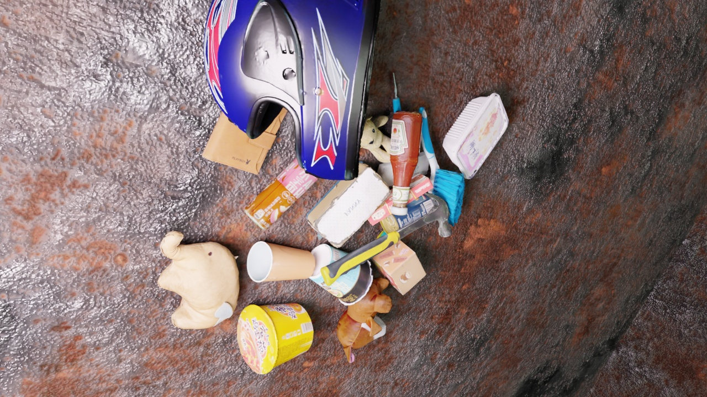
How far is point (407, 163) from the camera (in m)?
0.979
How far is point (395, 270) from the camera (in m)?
1.151
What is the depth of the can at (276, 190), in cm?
94.0
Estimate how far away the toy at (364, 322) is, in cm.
117.5
